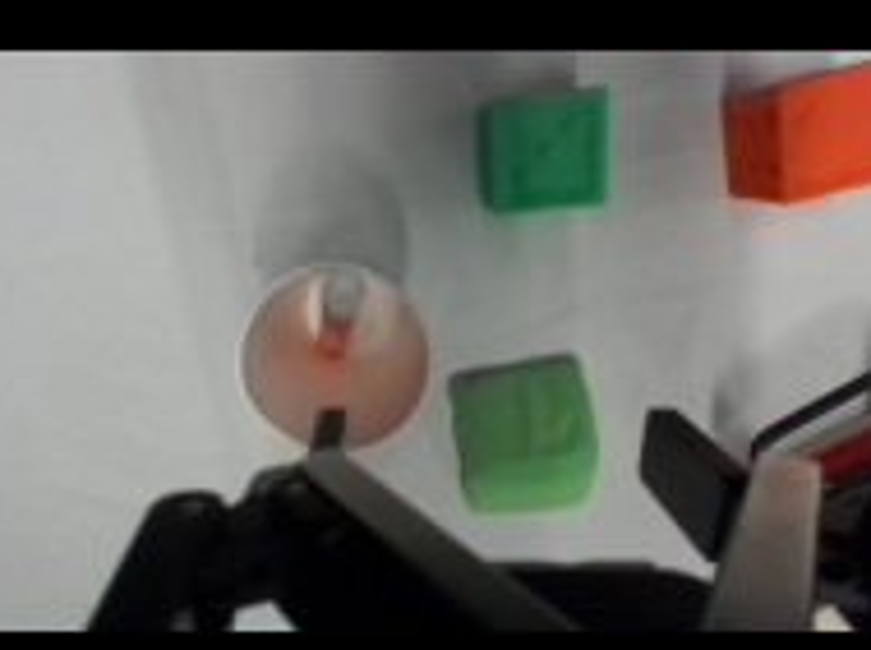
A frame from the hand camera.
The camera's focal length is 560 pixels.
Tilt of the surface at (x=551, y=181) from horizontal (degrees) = 0 deg
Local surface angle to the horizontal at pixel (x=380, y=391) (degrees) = 78 deg
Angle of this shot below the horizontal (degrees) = 76 deg
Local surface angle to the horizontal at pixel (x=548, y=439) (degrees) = 34 deg
